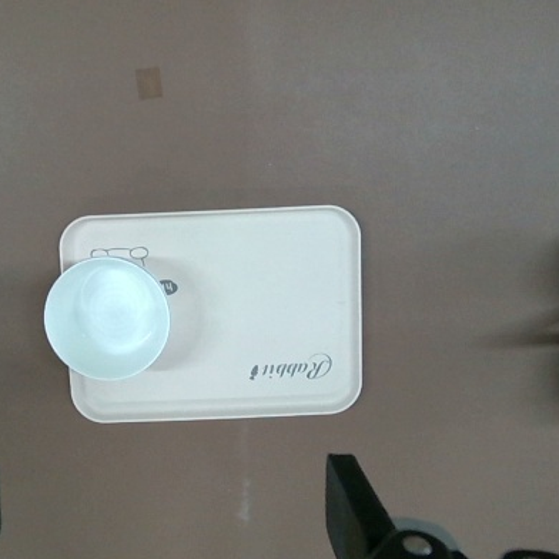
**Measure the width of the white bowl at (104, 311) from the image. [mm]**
118 mm

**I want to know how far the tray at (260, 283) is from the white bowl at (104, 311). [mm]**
162 mm

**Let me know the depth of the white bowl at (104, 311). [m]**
0.563 m

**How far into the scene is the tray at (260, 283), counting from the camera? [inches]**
22.6 in

